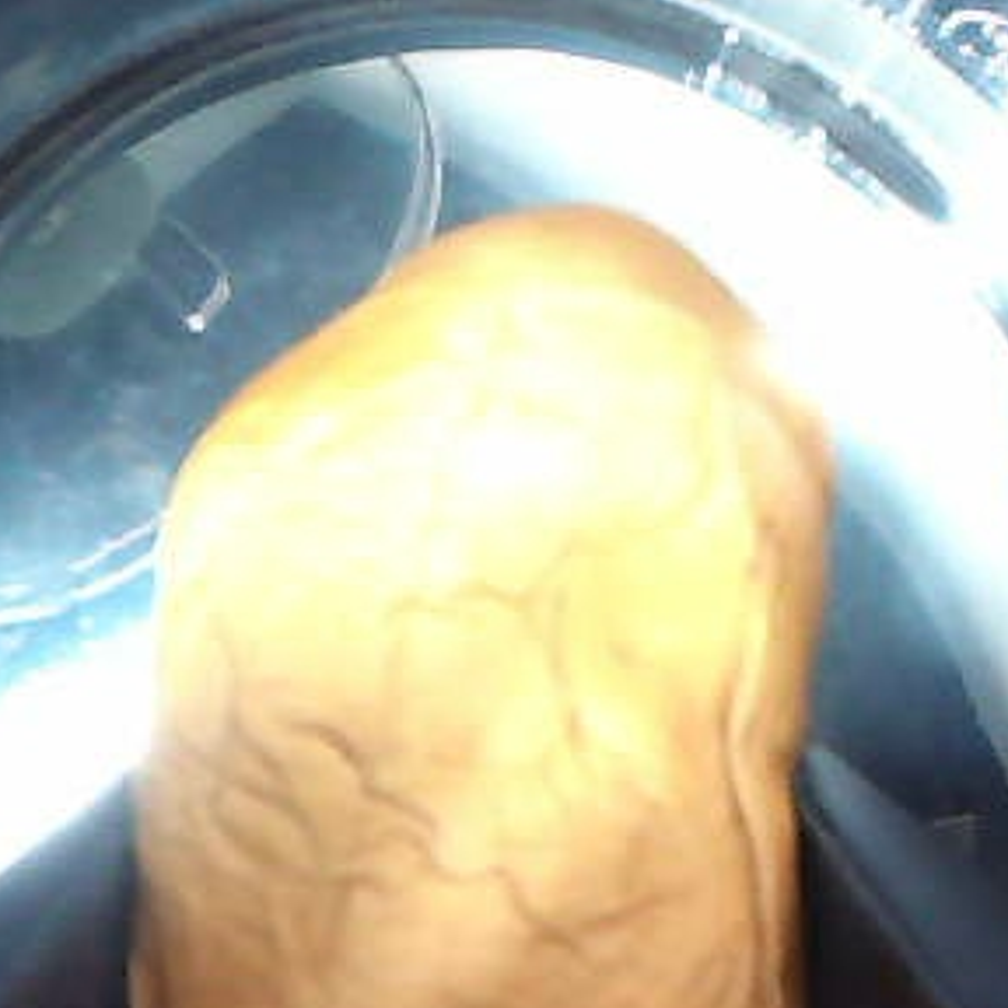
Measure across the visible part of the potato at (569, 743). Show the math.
Physical span ≈ 4.0 cm
Endpoints: (155, 719), (794, 757)
Apparent span = √((794 - 155)² + (757 - 719)²) = 640 px
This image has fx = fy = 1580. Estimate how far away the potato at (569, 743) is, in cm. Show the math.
Depth = focal length × physical span / apparent span = 1580 × 4.0 / 640 = 9.9 cm
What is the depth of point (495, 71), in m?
0.167
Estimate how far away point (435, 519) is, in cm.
9.6
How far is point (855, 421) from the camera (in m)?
0.162
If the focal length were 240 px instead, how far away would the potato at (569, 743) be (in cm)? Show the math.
Depth = focal length × physical span / apparent span = 240 × 4.0 / 640 = 1.5 cm
